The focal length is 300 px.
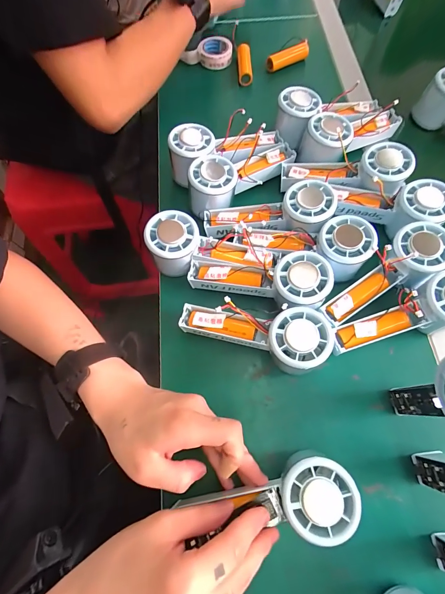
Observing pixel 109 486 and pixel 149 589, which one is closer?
pixel 149 589

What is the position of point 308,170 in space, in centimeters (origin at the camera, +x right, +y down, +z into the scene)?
(10.9, -16.0, 37.7)

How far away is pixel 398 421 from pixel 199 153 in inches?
14.37

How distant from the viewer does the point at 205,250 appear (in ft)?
1.099

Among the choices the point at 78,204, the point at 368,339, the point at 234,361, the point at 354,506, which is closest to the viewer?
the point at 354,506

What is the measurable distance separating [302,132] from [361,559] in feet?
1.523

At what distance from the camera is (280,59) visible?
48.5 centimetres

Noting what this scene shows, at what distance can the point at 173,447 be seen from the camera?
0.771ft

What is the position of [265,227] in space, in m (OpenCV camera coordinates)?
(0.051, -0.080, 0.349)

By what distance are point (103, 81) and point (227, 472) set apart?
17.57 inches

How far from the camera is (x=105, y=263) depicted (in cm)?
100.8

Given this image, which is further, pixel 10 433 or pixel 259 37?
pixel 259 37

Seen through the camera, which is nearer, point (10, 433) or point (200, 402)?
point (200, 402)

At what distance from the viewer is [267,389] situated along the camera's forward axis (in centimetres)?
31.5

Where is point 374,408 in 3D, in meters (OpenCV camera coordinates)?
(0.157, 0.115, 0.307)

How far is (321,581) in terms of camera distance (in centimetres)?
26.2

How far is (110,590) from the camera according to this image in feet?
0.629

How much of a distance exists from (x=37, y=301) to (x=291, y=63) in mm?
534

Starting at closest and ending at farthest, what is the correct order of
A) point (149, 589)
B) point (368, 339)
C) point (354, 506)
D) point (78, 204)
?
1. point (149, 589)
2. point (354, 506)
3. point (368, 339)
4. point (78, 204)

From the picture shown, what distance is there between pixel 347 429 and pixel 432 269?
18.2 centimetres

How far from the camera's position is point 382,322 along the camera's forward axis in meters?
0.306

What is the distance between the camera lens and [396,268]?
0.314 m

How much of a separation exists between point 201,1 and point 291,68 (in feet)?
0.567
